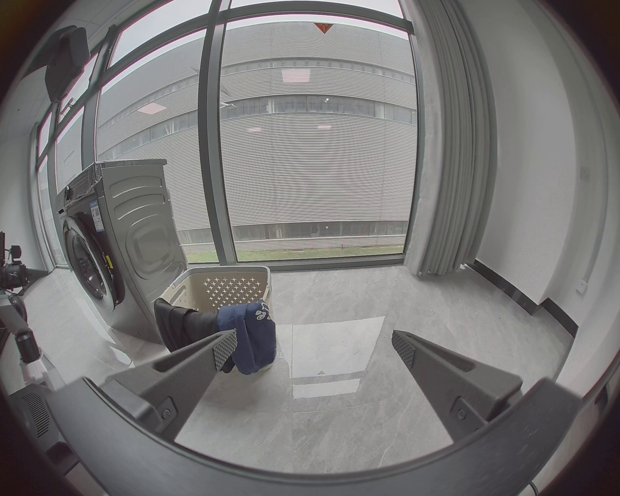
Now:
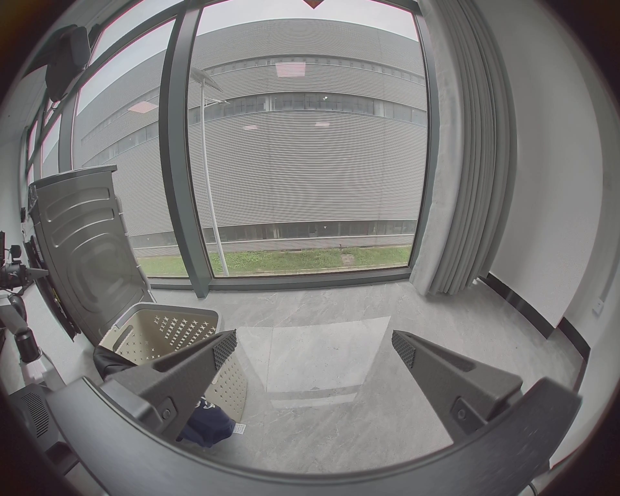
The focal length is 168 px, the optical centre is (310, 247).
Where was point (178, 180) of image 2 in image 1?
[215, 178]
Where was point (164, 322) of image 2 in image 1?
[213, 283]
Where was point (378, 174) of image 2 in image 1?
[376, 176]
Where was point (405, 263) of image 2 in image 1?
[400, 251]
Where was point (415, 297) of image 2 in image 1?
[408, 276]
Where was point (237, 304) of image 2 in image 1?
hidden
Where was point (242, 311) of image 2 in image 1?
hidden
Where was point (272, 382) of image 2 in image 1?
[296, 334]
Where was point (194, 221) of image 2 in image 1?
[225, 212]
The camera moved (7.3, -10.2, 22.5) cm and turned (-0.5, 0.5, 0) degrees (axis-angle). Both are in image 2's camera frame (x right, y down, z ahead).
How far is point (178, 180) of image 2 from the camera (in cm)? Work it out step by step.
In image 1: (215, 178)
Lens distortion: too large to triangulate
Estimated depth: about 70.3 cm
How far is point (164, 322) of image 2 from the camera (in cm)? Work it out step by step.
In image 1: (213, 283)
Lens distortion: too large to triangulate
Estimated depth: about 42.5 cm
